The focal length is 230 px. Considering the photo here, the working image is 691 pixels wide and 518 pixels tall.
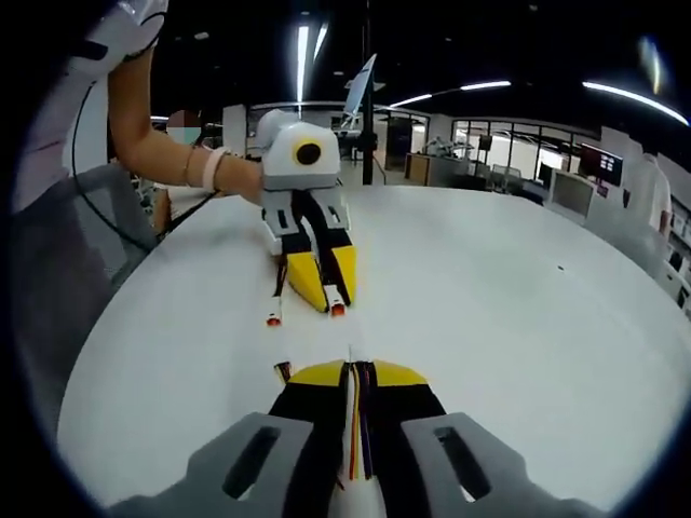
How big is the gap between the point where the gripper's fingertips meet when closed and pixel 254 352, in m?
0.08

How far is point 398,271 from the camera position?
224mm

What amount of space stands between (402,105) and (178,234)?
6476 millimetres

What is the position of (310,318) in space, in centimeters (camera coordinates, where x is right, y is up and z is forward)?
(-3.2, -4.1, 16.3)

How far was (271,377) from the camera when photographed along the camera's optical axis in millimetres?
116

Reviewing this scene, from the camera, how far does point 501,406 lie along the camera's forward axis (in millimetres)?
94

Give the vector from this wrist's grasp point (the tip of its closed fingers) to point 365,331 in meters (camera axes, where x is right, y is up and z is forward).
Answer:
(-0.003, 0.008, 0.026)

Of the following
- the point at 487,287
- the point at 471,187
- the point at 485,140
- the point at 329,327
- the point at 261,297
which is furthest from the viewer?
the point at 471,187

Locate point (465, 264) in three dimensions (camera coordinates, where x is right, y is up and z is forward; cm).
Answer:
(12.9, -0.2, 24.1)

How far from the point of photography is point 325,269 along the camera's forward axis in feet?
0.65

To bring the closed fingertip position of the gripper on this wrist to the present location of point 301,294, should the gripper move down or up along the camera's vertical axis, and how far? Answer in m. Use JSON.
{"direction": "up", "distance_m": 0.032}

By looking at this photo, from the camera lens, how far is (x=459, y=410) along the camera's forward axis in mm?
97

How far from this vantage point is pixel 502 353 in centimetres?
12.9

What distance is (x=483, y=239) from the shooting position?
0.31m

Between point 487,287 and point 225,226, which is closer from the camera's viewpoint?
point 487,287

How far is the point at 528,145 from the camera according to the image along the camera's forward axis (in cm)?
365.6

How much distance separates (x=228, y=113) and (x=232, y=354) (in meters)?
6.72

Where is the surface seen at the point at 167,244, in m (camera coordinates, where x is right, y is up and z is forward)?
(-0.292, 0.030, 0.269)

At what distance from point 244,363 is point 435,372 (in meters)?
0.12

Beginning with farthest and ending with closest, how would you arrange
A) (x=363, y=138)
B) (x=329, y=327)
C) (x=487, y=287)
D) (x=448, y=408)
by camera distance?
(x=363, y=138) > (x=487, y=287) > (x=329, y=327) > (x=448, y=408)

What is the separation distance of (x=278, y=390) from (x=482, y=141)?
5067 mm

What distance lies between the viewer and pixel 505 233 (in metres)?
0.35

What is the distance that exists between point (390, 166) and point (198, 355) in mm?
5970

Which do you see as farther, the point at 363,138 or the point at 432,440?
the point at 363,138

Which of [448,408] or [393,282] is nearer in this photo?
[448,408]

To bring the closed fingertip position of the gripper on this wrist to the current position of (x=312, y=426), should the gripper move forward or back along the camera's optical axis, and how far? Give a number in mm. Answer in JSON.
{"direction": "back", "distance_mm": 74}

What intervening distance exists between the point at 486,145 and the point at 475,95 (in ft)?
5.58
